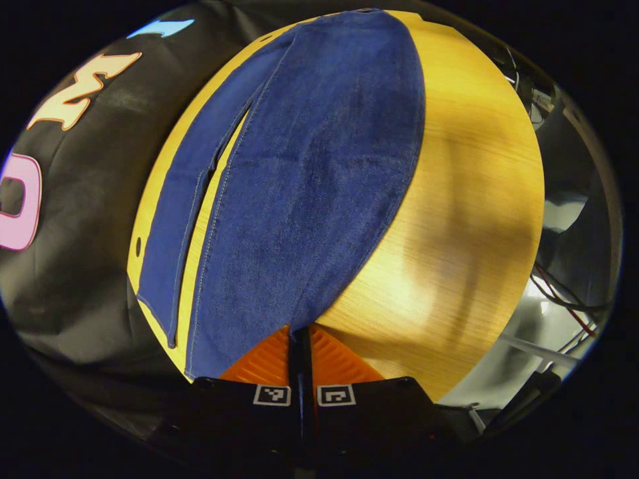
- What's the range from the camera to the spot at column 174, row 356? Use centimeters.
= 23.5
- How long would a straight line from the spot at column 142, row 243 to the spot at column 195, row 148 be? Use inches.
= 11.6
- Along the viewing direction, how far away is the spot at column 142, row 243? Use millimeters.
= 373
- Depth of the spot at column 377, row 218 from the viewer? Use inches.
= 4.8
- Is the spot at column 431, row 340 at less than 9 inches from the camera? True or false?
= true
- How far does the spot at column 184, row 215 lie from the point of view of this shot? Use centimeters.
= 24.7
